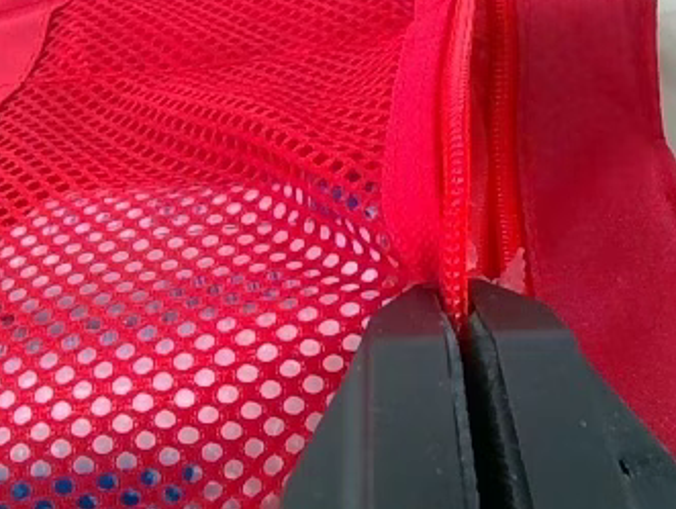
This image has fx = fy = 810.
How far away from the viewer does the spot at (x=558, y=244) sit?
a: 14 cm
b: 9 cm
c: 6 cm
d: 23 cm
a
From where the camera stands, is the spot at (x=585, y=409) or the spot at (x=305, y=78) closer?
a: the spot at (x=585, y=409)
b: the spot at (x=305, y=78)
a
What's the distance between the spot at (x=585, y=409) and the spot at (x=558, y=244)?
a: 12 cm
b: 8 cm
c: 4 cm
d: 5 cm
b
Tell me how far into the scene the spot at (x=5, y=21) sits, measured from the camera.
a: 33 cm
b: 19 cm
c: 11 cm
b
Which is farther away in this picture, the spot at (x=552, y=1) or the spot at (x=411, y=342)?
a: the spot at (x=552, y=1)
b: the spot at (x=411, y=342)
a
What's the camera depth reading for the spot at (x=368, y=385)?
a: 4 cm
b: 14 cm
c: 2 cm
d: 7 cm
d
